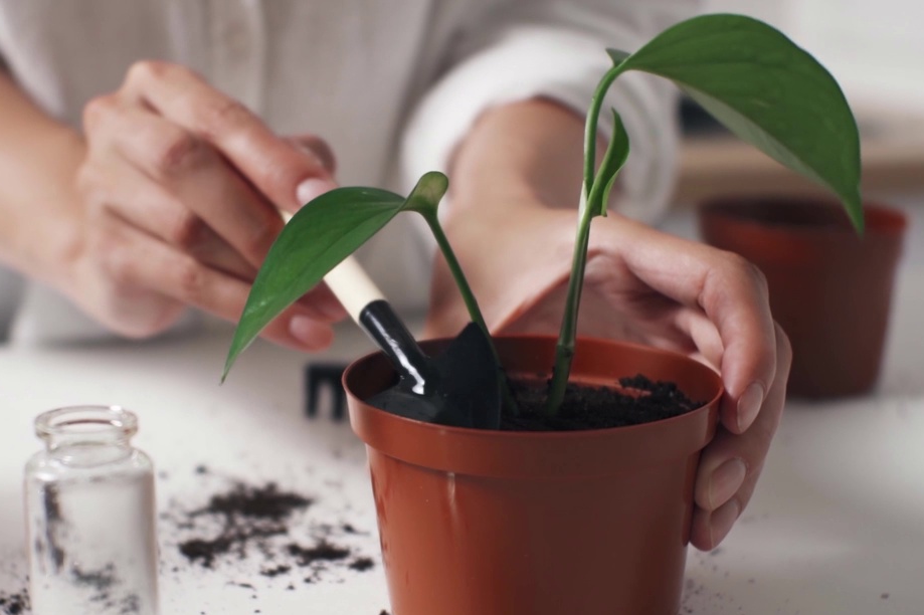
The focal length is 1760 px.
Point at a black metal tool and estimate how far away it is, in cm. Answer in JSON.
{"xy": [418, 372], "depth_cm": 63.8}
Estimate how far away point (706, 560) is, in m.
0.707
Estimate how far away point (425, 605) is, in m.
0.613
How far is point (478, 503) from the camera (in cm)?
58.5
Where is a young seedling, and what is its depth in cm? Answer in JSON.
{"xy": [679, 55], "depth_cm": 54.9}
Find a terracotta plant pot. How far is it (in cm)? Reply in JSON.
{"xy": [537, 521], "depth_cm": 58.3}
